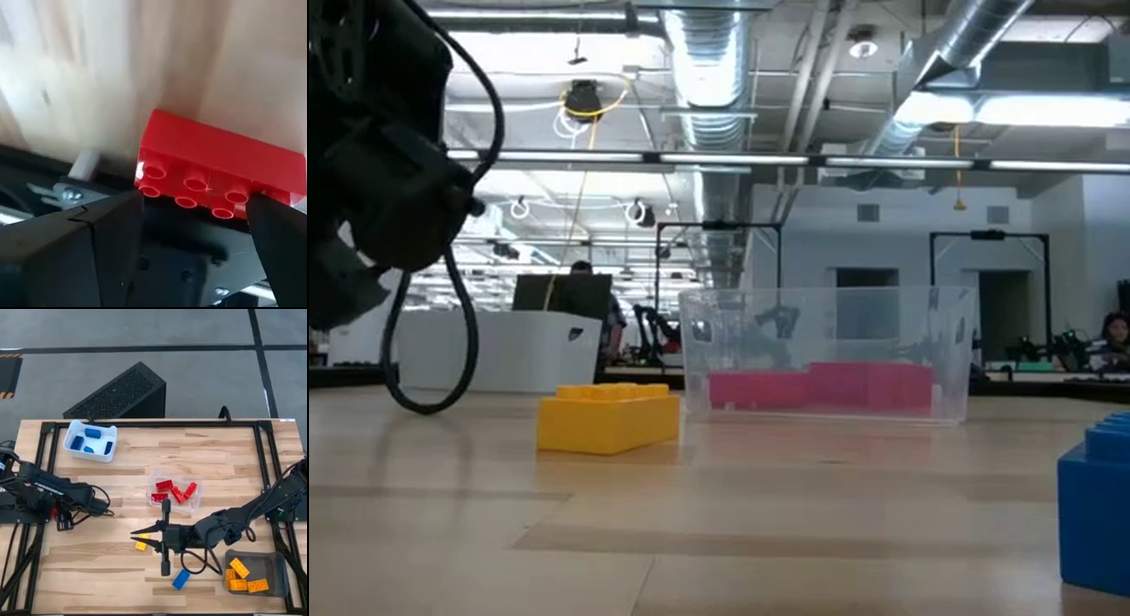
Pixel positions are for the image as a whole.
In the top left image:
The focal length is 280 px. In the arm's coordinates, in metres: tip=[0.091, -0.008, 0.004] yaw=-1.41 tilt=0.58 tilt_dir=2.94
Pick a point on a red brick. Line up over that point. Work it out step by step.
Red brick: at (222, 173)
Going straight down, the gripper lands at: (196, 201)
Error right in the image ≈ 0.008 m
Error up in the image ≈ 0.018 m
Image right, in the arm's axes = (cos(yaw), sin(yaw)) = (cos(-1.41), sin(-1.41)) = (0.160, -0.987)
Image up, in the arm's axes = (-sin(yaw), cos(yaw)) = (0.987, 0.160)
Move = error right × image right + error up × image up = 0.008 × (0.160, -0.987) + 0.018 × (0.987, 0.160) = (0.019, -0.005) m
Goal = tip + move = (0.091, -0.008) + (0.019, -0.005) = (0.110, -0.013) m
Length of the move = √(0.019² + (-0.005)²) = 0.01965 m
Lined up to begin with (within 0.02 m)? 0.01965 < 0.02, so yes
